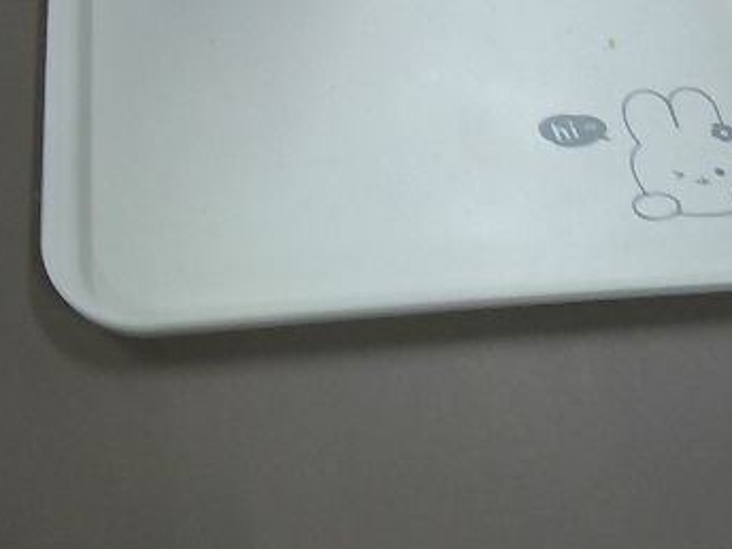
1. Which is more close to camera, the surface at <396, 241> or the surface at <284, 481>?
The surface at <284, 481>
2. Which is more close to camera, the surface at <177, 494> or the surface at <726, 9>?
The surface at <177, 494>
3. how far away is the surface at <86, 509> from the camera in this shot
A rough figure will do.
12 in
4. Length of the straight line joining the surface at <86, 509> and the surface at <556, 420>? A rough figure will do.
6 in
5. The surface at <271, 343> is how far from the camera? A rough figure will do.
13 in
